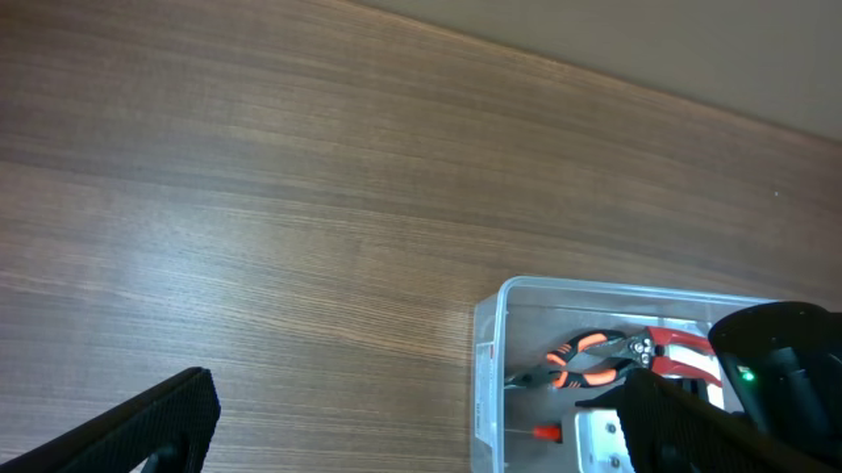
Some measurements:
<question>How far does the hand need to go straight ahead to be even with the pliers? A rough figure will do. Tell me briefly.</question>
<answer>27 centimetres from the fingertips.</answer>
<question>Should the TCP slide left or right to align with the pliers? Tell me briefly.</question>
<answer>Going by the photo, right.</answer>
